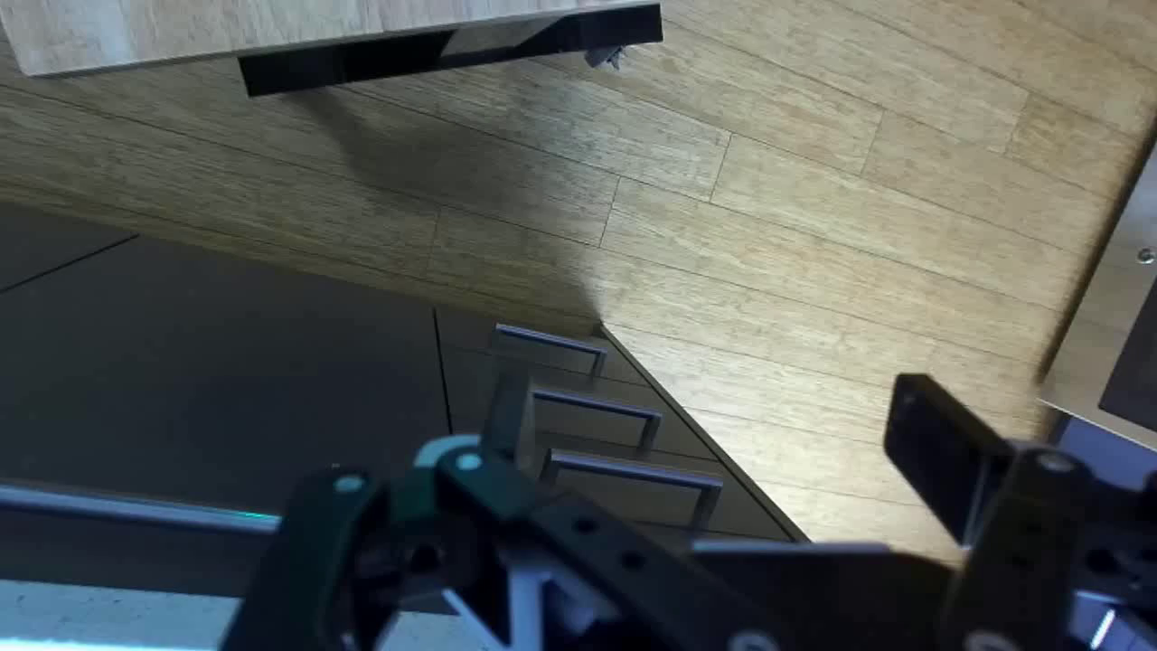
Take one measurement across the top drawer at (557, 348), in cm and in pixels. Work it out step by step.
Physical size ≈ 31.7 cm
Edges: (439, 326), (630, 363)
Size in the image = sqrt((630 - 439)^2 + (363 - 326)^2) = 195 px
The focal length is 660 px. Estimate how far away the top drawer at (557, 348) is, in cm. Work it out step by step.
Depth = focal length * physical size / size in the image = 660 * 31.7 / 195 = 107.3 cm
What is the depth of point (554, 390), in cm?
73.4
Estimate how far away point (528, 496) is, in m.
0.10
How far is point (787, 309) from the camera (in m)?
1.43
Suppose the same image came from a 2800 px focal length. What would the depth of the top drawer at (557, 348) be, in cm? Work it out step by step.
Depth = focal length * physical size / size in the image = 2800 * 31.7 / 195 = 455.2 cm
